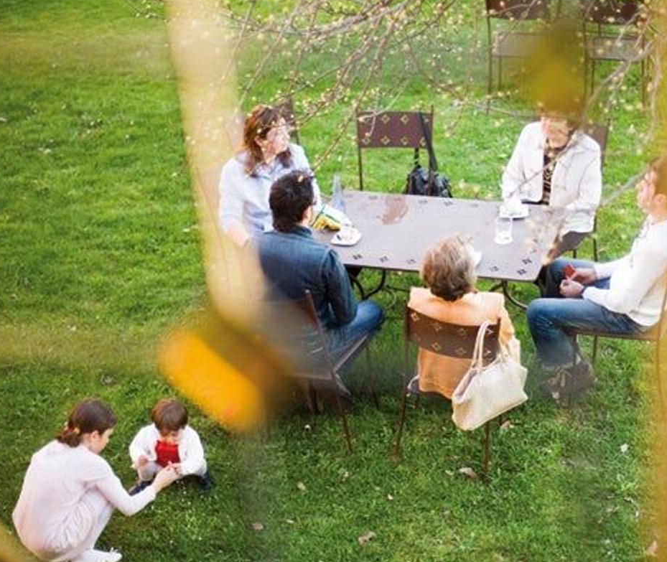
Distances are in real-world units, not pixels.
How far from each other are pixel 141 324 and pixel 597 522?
10.9ft

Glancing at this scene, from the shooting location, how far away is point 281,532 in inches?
205

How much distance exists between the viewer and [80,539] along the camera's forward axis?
4923 mm

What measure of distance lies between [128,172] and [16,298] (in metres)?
1.95

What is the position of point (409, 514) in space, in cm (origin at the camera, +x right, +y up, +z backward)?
(39, -121, -527)

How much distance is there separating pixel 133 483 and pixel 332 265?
5.33 feet

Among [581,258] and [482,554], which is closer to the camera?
[482,554]

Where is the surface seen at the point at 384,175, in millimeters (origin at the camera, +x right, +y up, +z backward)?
(427, 883, -8562)

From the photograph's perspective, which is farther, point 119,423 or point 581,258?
point 581,258

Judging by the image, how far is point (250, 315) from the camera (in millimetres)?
5883

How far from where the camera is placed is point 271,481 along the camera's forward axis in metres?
5.54

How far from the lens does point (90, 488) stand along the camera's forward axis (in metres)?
4.92

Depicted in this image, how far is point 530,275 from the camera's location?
220 inches

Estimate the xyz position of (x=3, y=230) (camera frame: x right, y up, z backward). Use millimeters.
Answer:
(-2605, 403, -8181)

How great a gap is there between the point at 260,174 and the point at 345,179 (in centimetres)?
227

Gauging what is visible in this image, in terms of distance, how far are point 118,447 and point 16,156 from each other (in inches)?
168

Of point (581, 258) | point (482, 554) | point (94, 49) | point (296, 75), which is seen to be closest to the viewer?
point (296, 75)

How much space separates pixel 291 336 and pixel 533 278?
4.45 ft

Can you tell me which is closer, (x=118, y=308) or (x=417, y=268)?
(x=417, y=268)

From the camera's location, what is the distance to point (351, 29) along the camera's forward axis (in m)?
3.72

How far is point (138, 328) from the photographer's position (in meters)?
6.87

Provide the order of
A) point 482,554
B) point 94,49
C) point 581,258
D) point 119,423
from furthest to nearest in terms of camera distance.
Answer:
1. point 94,49
2. point 581,258
3. point 119,423
4. point 482,554

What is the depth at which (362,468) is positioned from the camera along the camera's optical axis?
5.59 metres
